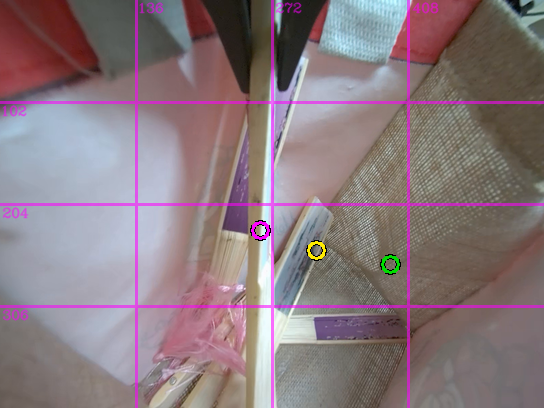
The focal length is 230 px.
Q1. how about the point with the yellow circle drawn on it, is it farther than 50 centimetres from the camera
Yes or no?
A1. no

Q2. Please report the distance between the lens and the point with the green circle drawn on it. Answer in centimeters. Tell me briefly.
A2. It's roughly 20.8 centimetres from the lens.

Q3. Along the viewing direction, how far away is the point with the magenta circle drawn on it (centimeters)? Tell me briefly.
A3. Somewhere near 9.6 centimetres.

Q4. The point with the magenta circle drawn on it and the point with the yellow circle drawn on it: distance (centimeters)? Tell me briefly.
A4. About 15.9 centimetres.

